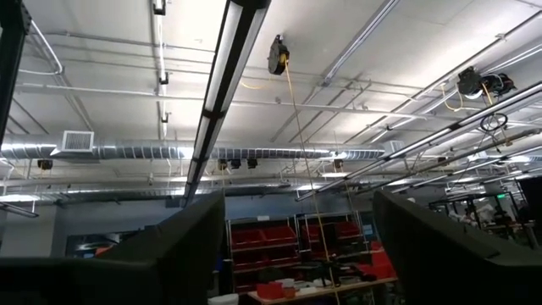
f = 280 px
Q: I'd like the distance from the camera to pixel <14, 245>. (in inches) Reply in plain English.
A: Pixel <14, 245> has a depth from the camera of 147 in.
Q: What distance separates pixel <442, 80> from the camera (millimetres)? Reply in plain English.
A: The camera is separated from pixel <442, 80> by 3047 mm.
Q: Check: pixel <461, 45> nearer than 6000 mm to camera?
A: yes
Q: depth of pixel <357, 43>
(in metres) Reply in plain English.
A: Pixel <357, 43> sits 2.34 m from the camera.
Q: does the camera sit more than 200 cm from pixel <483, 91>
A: yes
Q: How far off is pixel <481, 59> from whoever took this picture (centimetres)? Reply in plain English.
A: Pixel <481, 59> has a depth from the camera of 281 cm.
